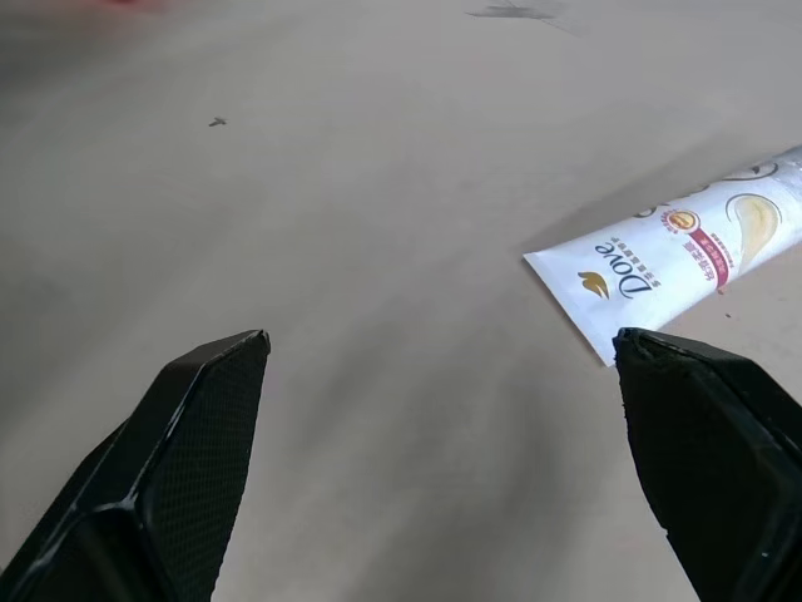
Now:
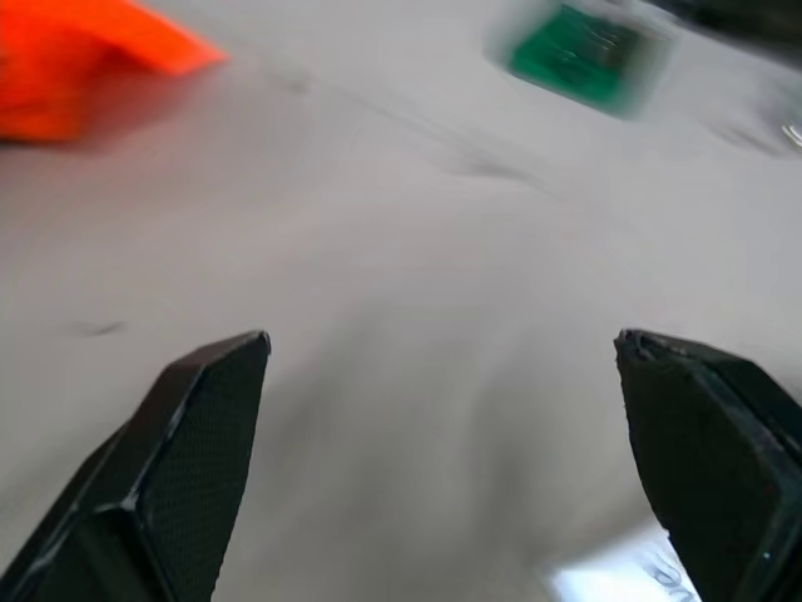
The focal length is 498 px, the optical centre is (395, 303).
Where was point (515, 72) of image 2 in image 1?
out of view
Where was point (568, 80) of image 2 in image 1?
out of view
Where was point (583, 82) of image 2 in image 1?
out of view
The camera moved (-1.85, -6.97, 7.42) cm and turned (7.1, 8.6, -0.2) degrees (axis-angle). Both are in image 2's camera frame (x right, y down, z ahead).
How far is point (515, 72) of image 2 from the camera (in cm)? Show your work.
In image 1: out of view, so can't triangulate
Depth ≈ 35.7 cm
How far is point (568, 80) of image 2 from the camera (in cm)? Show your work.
In image 1: out of view, so can't triangulate
Depth ≈ 35.5 cm
